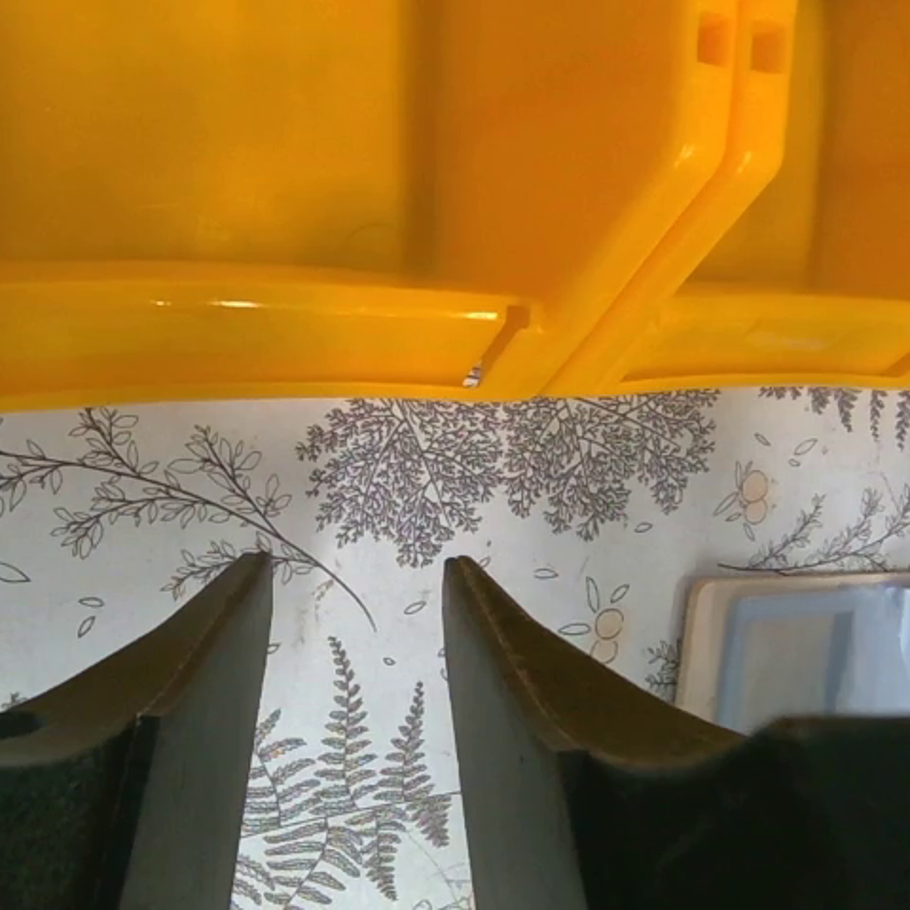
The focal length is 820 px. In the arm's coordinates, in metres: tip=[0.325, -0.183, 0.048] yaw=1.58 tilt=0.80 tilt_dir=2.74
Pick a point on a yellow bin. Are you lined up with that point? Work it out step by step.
Yellow bin: at (239, 198)
Going straight down, the gripper lands at: (291, 519)
Error right in the picture ≈ -0.011 m
Error up in the picture ≈ 0.070 m
Picture right, in the arm's axes = (cos(yaw), sin(yaw)) = (cos(1.58), sin(1.58)) = (-0.009, 1.000)
Picture up, in the arm's axes = (-sin(yaw), cos(yaw)) = (-1.000, -0.009)
Move = error right × picture right + error up × picture up = -0.011 × (-0.009, 1.000) + 0.070 × (-1.000, -0.009) = (-0.070, -0.012) m
New position = tip + move = (0.325, -0.183) + (-0.070, -0.012) = (0.255, -0.195) m
Distance to move = √((-0.070)² + (-0.012)²) = 0.071 m
Lined up (within 0.02 m)? 0.071 ≥ 0.02, so no
